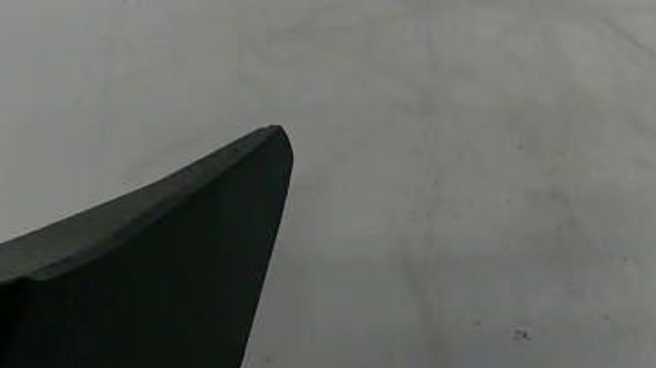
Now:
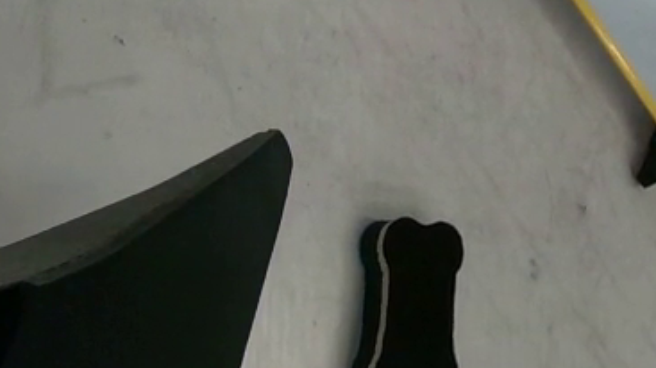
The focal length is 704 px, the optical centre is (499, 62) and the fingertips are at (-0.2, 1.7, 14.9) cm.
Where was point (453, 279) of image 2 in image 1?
out of view
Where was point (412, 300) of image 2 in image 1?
out of view
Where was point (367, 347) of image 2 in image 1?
out of view
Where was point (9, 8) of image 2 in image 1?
[399, 338]
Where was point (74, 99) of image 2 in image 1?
out of view
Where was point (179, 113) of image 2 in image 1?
out of view
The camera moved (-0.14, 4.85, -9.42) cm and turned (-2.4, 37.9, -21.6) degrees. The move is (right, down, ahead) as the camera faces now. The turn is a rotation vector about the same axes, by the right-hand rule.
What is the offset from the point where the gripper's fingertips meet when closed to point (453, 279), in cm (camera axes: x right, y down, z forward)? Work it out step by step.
Match in image 1: out of view, so can't triangulate
Depth by eye ≈ 28.7 cm
Right of the camera = (x − centre x) × depth / focal length = (453 − 499) × 28.7 / 704 = -1.9 cm
Down from the camera = (y − centre y) × depth / focal length = (279 − 62) × 28.7 / 704 = 8.8 cm
Offset = (right, down, depth) − fingertips = (-1.9, 8.8, 28.7) − (-0.2, 1.7, 14.9) = (-1.7, 7.1, 13.8) cm
Between the fingers? no
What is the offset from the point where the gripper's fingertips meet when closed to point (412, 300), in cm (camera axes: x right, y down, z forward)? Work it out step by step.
Match in image 1: out of view, so can't triangulate
Depth by eye ≈ 27.2 cm
Right of the camera = (x − centre x) × depth / focal length = (412 − 499) × 27.2 / 704 = -3.4 cm
Down from the camera = (y − centre y) × depth / focal length = (300 − 62) × 27.2 / 704 = 9.2 cm
Offset = (right, down, depth) − fingertips = (-3.4, 9.2, 27.2) − (-0.2, 1.7, 14.9) = (-3.2, 7.5, 12.3) cm
Between the fingers? no
